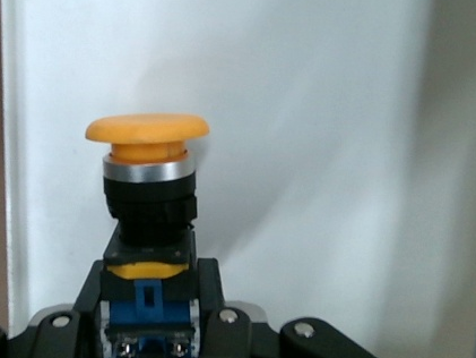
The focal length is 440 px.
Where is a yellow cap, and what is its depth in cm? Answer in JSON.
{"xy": [141, 137], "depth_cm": 13.2}
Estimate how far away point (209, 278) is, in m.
0.142
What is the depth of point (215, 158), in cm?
26.3
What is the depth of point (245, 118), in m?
0.259
